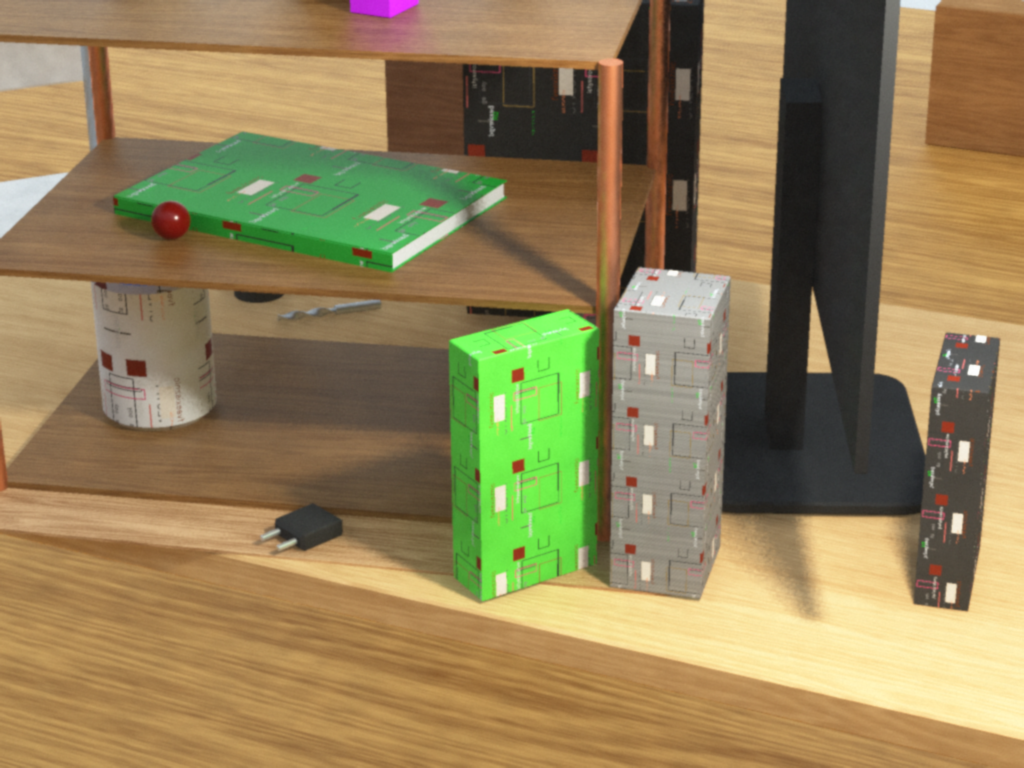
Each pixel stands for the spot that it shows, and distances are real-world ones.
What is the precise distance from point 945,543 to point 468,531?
1.024ft

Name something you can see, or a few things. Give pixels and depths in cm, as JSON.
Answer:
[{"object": "box", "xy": [668, 430], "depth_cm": 141.9}]

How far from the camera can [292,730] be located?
2.932 metres

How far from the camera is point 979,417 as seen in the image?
1.393 metres

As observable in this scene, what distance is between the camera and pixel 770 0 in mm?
6106

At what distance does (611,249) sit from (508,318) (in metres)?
0.455

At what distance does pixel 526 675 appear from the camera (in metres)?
3.048

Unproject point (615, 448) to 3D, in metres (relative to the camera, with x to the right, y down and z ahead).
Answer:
(0.067, 0.042, 1.435)

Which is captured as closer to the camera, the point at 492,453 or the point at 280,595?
the point at 492,453

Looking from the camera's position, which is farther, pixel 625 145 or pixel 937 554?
pixel 625 145

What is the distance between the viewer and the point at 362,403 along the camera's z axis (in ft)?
5.663

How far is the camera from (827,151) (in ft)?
4.929

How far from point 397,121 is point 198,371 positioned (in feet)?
7.194

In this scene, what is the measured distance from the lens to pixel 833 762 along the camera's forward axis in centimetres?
285.8

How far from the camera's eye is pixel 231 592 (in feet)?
10.677

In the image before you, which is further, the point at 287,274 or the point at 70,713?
the point at 70,713

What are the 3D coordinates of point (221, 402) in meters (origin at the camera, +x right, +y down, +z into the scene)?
(-0.228, 0.015, 1.729)

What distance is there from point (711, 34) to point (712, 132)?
0.790 metres
